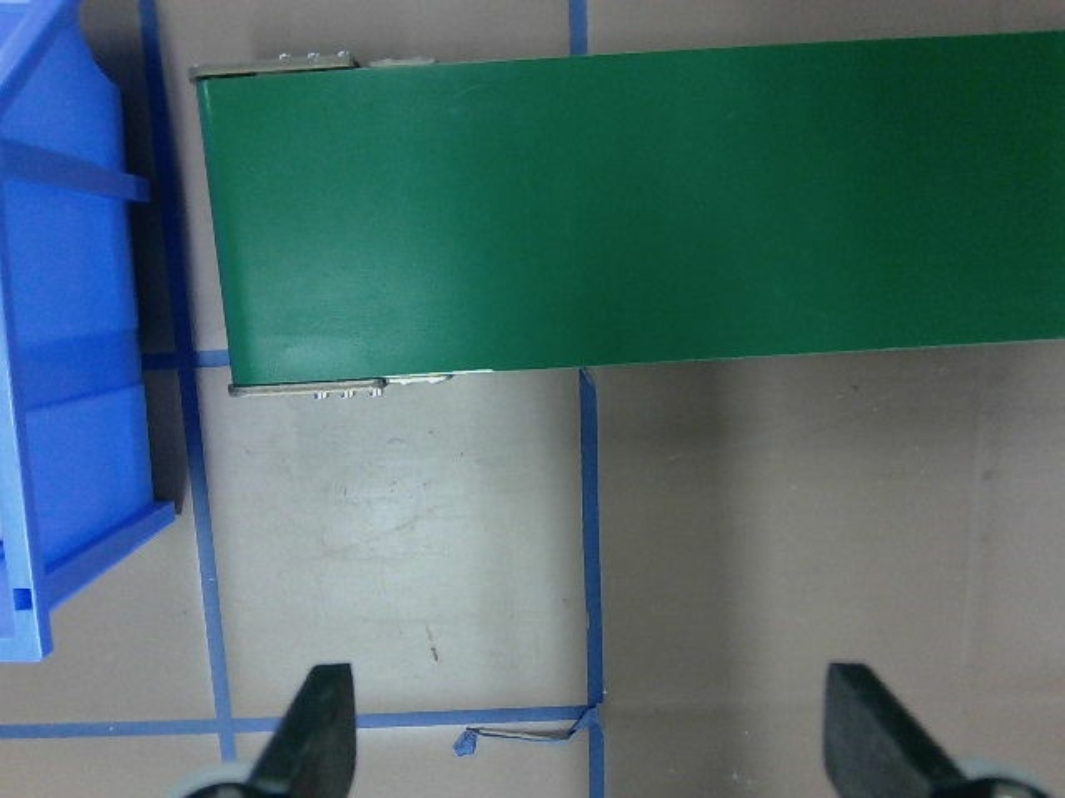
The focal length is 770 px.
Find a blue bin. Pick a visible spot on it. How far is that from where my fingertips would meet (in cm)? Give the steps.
Where the fingertips would meet: at (596, 678), depth ~ 16.0 cm
Blue bin: at (79, 507), depth ~ 38.9 cm
Ahead = object depth - fingertip depth = 38.9 - 16.0 = 22.9 cm
Right of the fingertips ~ -24.4 cm
Down from the fingertips ~ -0.4 cm
Distance = sqrt(ahead**2 + right**2 + down**2) = sqrt(22.9**2 + (-24.4)**2 + (-0.4)**2) = 33.5 cm
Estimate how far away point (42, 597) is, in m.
0.34
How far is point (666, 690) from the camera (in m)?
0.50
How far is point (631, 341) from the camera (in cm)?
39.1
